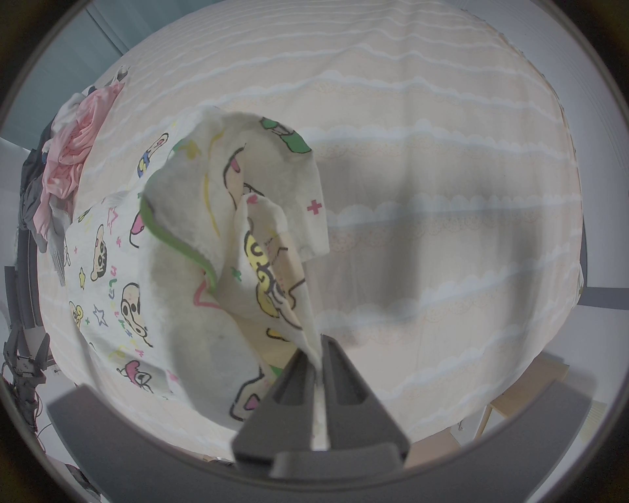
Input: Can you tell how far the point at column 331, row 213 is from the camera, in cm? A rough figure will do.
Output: Approx. 13 centimetres.
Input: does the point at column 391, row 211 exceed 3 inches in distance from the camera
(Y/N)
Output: Y.
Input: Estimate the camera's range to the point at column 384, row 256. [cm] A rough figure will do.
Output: Approx. 12 centimetres.
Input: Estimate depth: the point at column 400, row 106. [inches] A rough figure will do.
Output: Approx. 5 inches.
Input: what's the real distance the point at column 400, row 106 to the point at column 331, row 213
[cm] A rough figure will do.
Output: Approx. 14 centimetres.
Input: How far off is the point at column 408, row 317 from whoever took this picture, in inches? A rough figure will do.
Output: Approx. 5 inches.
